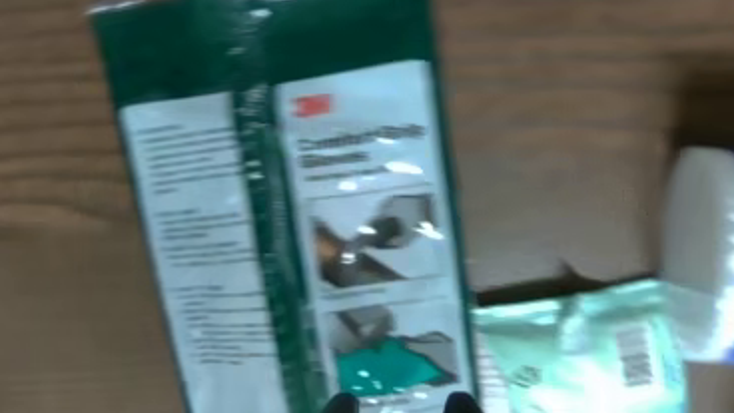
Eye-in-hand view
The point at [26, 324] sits 12.3 inches from the camera.
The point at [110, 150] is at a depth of 11.3 inches.
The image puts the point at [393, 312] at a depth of 10.6 inches.
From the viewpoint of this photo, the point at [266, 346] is 11.1 inches away.
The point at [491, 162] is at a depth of 10.5 inches.
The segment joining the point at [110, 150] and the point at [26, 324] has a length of 3.8 inches.
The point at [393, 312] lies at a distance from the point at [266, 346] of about 2.3 inches.
